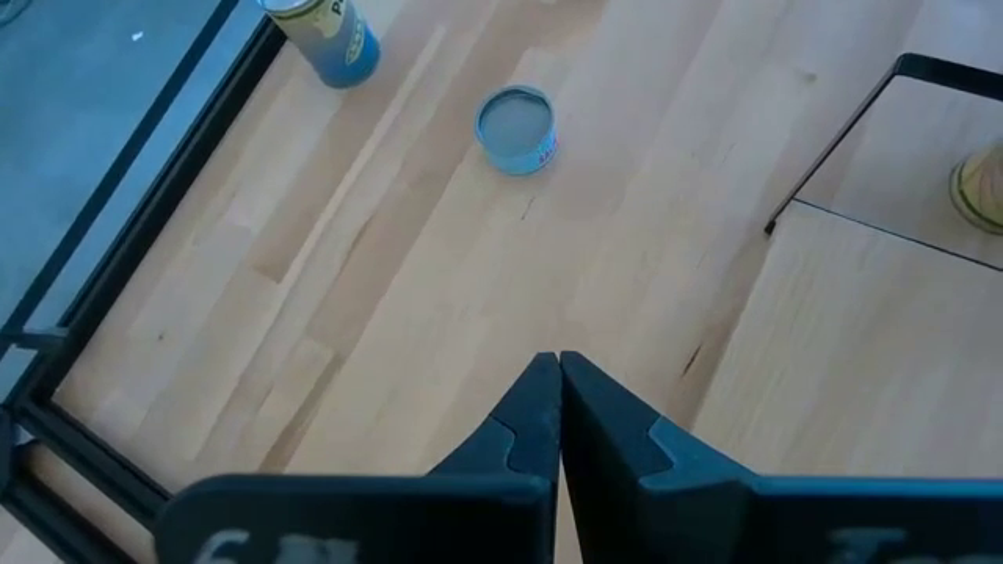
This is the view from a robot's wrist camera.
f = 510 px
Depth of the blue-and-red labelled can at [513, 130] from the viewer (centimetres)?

41.2 centimetres.

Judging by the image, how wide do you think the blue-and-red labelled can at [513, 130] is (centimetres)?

6.3 centimetres.

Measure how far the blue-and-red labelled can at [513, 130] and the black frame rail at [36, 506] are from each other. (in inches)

19.6 inches.

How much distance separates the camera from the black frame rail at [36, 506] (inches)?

16.3 inches.

